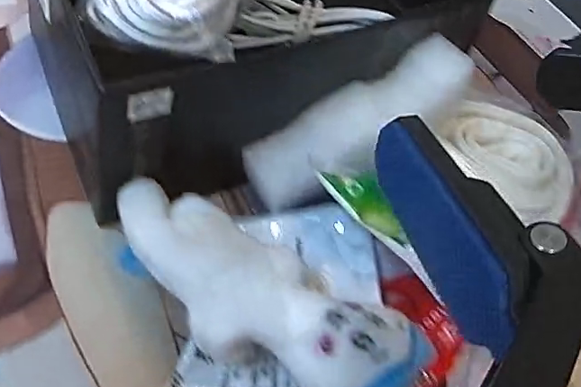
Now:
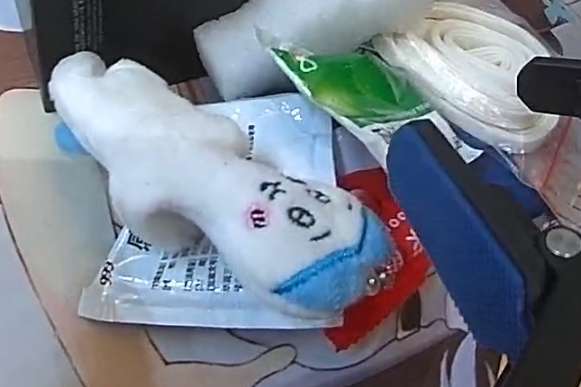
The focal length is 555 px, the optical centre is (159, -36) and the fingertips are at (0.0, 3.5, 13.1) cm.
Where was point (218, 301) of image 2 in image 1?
out of view
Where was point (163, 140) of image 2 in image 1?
[240, 281]
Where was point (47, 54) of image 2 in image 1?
[107, 181]
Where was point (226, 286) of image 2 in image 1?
out of view
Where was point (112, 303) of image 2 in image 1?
out of view
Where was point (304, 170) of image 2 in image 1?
[351, 286]
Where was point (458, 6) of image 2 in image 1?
[479, 104]
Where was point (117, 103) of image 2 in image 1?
[197, 250]
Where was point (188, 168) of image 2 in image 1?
[263, 305]
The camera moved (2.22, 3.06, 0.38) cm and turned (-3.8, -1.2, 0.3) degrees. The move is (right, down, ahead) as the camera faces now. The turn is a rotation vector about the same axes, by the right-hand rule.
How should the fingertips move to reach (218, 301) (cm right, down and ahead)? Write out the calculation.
In image 1: out of view, so can't triangulate
Depth ≈ 11.5 cm
Right of the camera ≈ 1.4 cm
Down from the camera ≈ 8.1 cm
From the fingertips = (right, down, depth) − fingertips = (1.4, 8.1, 11.5) − (0.0, 3.5, 13.1) = (1.4, 4.6, -1.6) cm
Would the fingertips close on that exact spot? no
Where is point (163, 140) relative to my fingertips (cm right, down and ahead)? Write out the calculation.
In image 1: (240, 281)
Lens distortion: too large to triangulate
Depth ≈ 12.4 cm
Right of the camera ≈ 0.1 cm
Down from the camera ≈ 4.1 cm
From the fingertips = (right, down, depth) − fingertips = (0.1, 4.1, 12.4) − (0.0, 3.5, 13.1) = (0.1, 0.6, -0.7) cm
Would the fingertips close on that exact spot? yes
